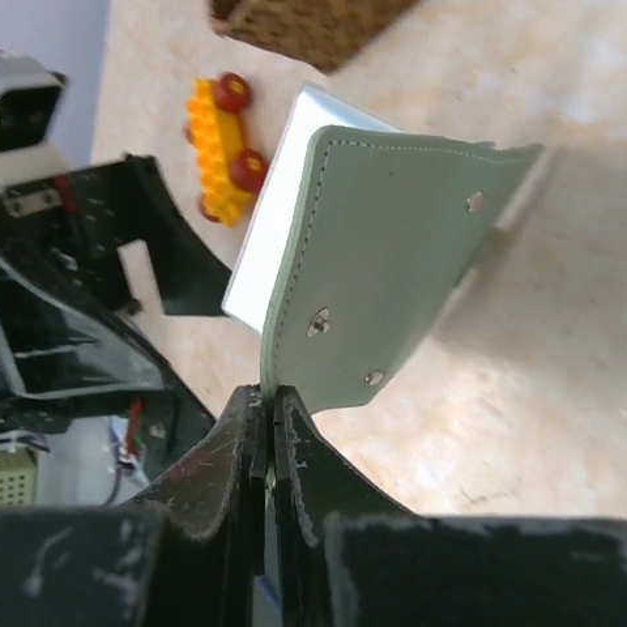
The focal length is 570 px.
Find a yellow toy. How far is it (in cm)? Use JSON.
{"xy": [233, 166], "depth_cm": 37.8}
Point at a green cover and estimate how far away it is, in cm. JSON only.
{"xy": [387, 234], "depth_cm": 15.9}
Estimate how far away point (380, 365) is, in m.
0.21
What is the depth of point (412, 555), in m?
0.03
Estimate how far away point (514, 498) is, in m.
0.25
